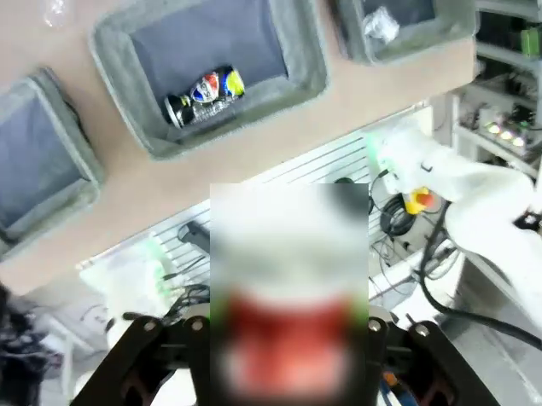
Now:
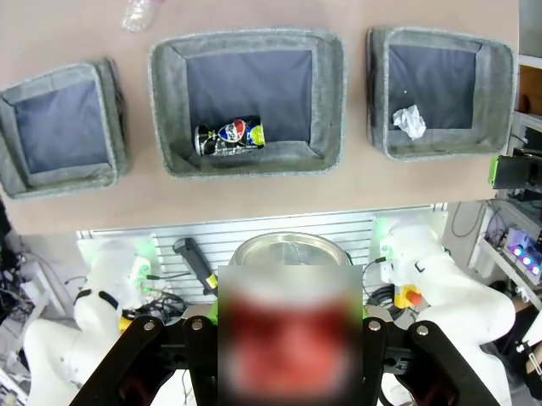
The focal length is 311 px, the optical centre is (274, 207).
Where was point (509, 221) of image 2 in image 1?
[478, 102]
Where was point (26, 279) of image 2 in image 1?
[43, 334]
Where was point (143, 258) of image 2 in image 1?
[153, 261]
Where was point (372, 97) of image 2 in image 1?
[338, 10]
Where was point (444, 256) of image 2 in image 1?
[445, 149]
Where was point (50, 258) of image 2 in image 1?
[57, 302]
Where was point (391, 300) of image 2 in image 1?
[403, 209]
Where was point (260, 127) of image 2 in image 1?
[235, 74]
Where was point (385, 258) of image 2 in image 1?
[387, 170]
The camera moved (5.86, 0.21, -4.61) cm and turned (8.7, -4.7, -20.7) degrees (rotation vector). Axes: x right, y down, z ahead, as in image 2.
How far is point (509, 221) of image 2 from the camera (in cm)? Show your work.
Match in image 1: (478, 102)
Lens distortion: too large to triangulate
Depth ≈ 178.5 cm
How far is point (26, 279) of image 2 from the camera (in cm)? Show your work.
Match in image 1: (43, 334)
Lens distortion: too large to triangulate
Depth ≈ 170.9 cm
